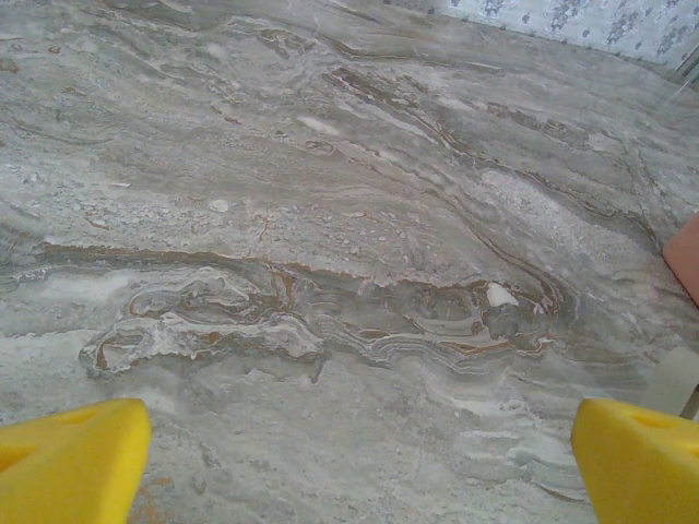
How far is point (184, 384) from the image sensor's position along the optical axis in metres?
0.183

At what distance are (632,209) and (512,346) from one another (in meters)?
0.233

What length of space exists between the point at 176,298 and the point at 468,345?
0.156m

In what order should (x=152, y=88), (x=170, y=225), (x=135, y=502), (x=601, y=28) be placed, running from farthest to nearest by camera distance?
(x=601, y=28) → (x=152, y=88) → (x=170, y=225) → (x=135, y=502)

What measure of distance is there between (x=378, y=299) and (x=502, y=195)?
0.160 metres

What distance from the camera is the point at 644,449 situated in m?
0.071

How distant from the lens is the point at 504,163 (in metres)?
0.367

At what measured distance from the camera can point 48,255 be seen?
7.87 inches

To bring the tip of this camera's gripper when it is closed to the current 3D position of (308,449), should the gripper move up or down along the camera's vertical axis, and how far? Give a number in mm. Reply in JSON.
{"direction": "down", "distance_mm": 44}

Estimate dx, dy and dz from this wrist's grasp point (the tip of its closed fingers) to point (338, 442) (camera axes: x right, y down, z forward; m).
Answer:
(-0.009, 0.044, 0.094)

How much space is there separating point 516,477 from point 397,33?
44.4cm

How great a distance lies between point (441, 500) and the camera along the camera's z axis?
7.28 inches

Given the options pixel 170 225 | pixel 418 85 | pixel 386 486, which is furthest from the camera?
pixel 418 85

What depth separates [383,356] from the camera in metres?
0.220

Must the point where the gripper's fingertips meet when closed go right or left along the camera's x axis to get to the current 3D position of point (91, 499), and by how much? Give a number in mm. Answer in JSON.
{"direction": "left", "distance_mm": 48}

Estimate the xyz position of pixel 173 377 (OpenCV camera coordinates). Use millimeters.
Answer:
(-78, 49, 184)

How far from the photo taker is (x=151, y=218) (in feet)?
0.752

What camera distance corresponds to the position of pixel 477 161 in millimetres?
358

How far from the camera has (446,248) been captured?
28.2cm

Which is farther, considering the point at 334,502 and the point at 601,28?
the point at 601,28

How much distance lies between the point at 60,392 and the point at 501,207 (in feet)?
0.964

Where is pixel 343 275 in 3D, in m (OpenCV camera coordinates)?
(-0.006, 0.007, 0.244)

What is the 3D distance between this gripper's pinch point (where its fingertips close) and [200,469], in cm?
10.6

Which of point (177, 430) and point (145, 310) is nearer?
point (177, 430)

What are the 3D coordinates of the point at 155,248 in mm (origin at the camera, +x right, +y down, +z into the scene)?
(-102, -7, 219)

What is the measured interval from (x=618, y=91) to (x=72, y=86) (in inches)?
24.32

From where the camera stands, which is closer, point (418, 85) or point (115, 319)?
point (115, 319)
